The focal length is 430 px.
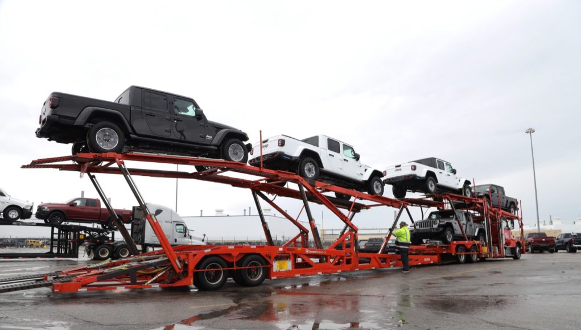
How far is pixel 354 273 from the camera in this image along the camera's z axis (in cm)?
1344

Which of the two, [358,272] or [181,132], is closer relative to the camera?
[181,132]

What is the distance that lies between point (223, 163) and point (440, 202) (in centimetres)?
1027

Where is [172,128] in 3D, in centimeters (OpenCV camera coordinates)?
(-261, -80, 951)

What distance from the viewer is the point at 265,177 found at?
1120 cm

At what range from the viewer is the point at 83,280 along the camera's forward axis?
7742 millimetres

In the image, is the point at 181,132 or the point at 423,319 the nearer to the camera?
the point at 423,319

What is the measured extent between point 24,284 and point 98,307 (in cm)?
187

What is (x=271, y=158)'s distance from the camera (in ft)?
38.4

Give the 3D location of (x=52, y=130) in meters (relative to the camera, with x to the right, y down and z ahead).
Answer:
(-4.58, -0.67, 8.26)

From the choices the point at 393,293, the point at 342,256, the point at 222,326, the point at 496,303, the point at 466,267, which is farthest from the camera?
the point at 466,267

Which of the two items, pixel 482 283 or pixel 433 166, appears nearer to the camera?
pixel 482 283

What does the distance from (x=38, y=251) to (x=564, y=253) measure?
34.6m

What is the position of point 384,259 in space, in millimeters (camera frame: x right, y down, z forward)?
(3038, 3066, 13867)

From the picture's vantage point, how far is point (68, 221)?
66.9 feet

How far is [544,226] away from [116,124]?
77.0 meters

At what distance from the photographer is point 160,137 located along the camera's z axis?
9328mm

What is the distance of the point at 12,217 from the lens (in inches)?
719

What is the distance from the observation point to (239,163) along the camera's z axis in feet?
31.8

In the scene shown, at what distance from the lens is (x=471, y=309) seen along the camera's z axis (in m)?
6.45

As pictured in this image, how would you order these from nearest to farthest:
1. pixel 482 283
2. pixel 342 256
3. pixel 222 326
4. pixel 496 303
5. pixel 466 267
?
pixel 222 326 → pixel 496 303 → pixel 482 283 → pixel 342 256 → pixel 466 267

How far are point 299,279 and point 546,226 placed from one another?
7093 cm

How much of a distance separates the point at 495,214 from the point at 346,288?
39.1ft
